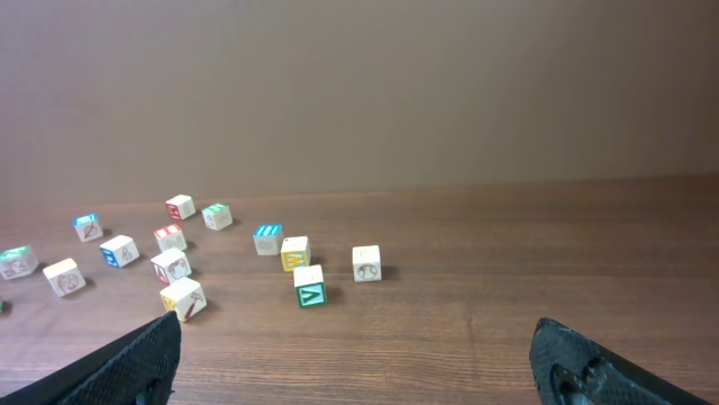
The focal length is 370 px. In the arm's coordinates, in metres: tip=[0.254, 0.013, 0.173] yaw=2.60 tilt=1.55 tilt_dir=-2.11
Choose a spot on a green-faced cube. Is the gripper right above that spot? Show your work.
Green-faced cube: at (310, 291)
Where the gripper would land: below the picture
Offset right in the picture ≈ -0.062 m
Offset up in the picture ≈ 0.225 m
Picture right, in the arm's axes = (cos(yaw), sin(yaw)) = (cos(2.60), sin(2.60)) = (-0.857, 0.516)
Picture up, in the arm's axes = (-sin(yaw), cos(yaw)) = (-0.516, -0.857)
Move = offset right × picture right + offset up × picture up = -0.062 × (-0.857, 0.516) + 0.225 × (-0.516, -0.857) = (-0.063, -0.225) m
Goal = tip + move = (0.254, 0.013) + (-0.063, -0.225) = (0.191, -0.212) m
Distance to move = √((-0.063)² + (-0.225)²) = 0.234 m
Lined up (within 0.02 m)? 0.234 ≥ 0.02, so no
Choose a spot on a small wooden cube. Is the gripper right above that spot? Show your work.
Small wooden cube: at (183, 296)
Where the gripper would land: below the picture
Offset right in the picture ≈ -0.190 m
Offset up in the picture ≈ 0.218 m
Picture right, in the arm's axes = (cos(yaw), sin(yaw)) = (cos(2.60), sin(2.60)) = (-0.857, 0.516)
Picture up, in the arm's axes = (-sin(yaw), cos(yaw)) = (-0.516, -0.857)
Move = offset right × picture right + offset up × picture up = -0.190 × (-0.857, 0.516) + 0.218 × (-0.516, -0.857) = (0.050, -0.285) m
Goal = tip + move = (0.254, 0.013) + (0.050, -0.285) = (0.304, -0.272) m
Distance to move = √(0.050² + (-0.285)²) = 0.289 m
Lined up (within 0.02 m)? 0.289 ≥ 0.02, so no
